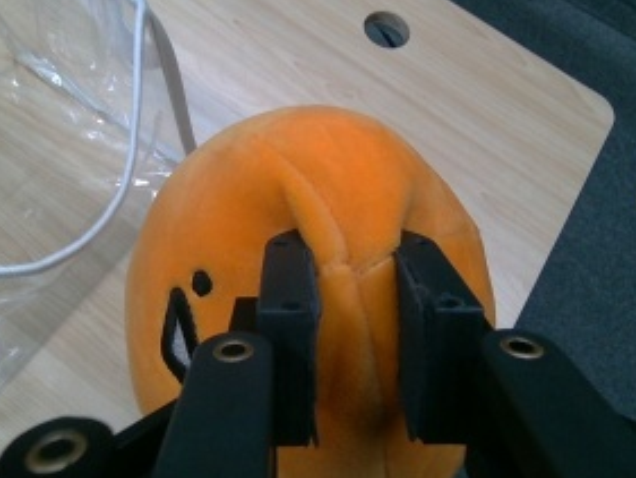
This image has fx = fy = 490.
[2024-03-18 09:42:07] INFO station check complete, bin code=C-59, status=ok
Prompt: How far is the surface at [390, 177] away from the surface at [286, 388] (cm)?
Response: ~5.7 cm

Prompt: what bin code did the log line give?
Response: the bin code in the log is C-59.

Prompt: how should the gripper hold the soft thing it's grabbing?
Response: squeeze it gently but firmly around a thick fold, since the plush fabric gives under pressure.

Prompt: If I drew a straight line from the surface at [415, 282] to the surface at [256, 383], how long would it be (cm)?
Response: ~3.4 cm

Prompt: The orange plush toy at [324, 189] to the surface at [351, 343], how far (cm)?
Response: Approximately 3.3 cm.

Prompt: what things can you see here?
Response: there's an orange plush toy, black gripper jaws, a pale cable, clear plastic, a light wood-look surface with a round hole, and some dark blue-grey fabric-like material.

Prompt: depth from camera for the orange plush toy at [324, 189]
[cm]
Response: 10.3 cm from the camera.

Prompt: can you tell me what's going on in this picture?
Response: a black gripper is pinching a round orange plush toy over a light wood-look surface, with clear plastic and a pale cable off to the left.

